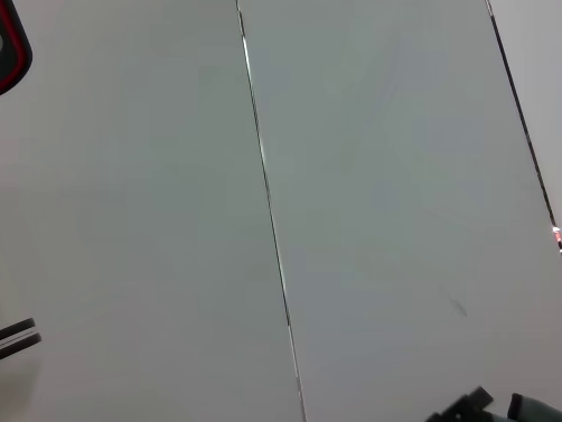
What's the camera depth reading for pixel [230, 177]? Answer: 36.0 in
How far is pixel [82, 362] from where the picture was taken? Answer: 31.7 in
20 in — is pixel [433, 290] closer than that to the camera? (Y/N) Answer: N
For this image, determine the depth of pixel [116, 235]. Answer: 33.9 in
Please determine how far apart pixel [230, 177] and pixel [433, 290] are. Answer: 12.3 in
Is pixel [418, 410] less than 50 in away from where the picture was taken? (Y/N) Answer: Y
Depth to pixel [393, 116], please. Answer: 38.6 in
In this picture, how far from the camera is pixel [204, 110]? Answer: 36.9 in
